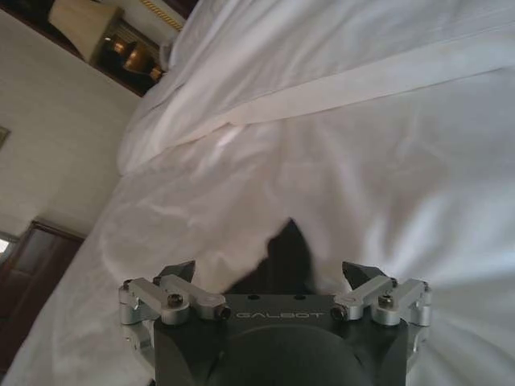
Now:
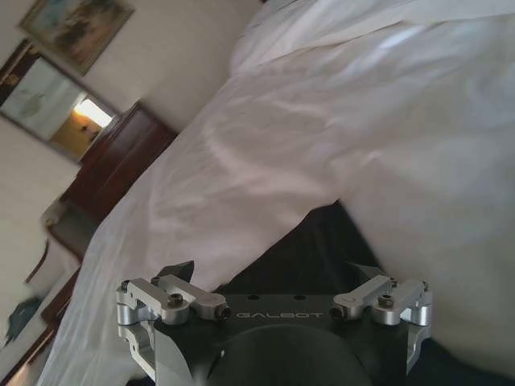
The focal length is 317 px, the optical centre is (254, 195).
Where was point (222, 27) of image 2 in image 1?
[110, 127]
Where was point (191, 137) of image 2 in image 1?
[90, 250]
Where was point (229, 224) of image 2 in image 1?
[124, 348]
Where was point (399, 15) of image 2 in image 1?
[221, 121]
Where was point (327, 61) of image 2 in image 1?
[187, 159]
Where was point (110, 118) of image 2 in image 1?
[6, 243]
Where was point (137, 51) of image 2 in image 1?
[22, 169]
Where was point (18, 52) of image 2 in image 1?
out of view
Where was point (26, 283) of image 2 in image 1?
out of view
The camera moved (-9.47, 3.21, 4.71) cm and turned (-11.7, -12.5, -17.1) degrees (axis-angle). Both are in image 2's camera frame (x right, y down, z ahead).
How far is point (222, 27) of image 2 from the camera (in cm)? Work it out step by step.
Same point in image 1: (110, 127)
Lens distortion: small
With the camera's turn undone = (110, 127) rotated by (11.7, 12.5, 17.1) degrees = (214, 32)
Shift in x = 214 − 222 = -8 px, too small to triangulate
Depth ≈ 315.4 cm
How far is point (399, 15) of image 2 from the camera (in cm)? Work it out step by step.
Same point in image 1: (221, 121)
Lens distortion: small
With the camera's turn undone = (221, 121) rotated by (11.7, 12.5, 17.1) degrees = (325, 52)
Shift in x = 325 − 399 = -74 px
Pixels from centre = 325 − 254 = 71 px
Depth = (focal length × move right − pixels from centre × move ahead) ÷ shift = (317 × (-9.47) − 71 × 4.71) ÷ (-74) = (-3001.99 − 334.41) ÷ (-74) = -3336.4 ÷ (-74) = 45.1 cm
